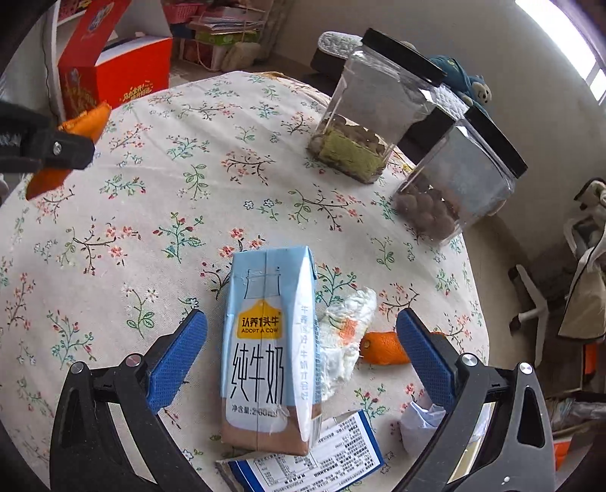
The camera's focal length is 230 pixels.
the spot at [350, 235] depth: 0.22 m.
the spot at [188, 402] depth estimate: 0.11 m.
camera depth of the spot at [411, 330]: 0.09 m.
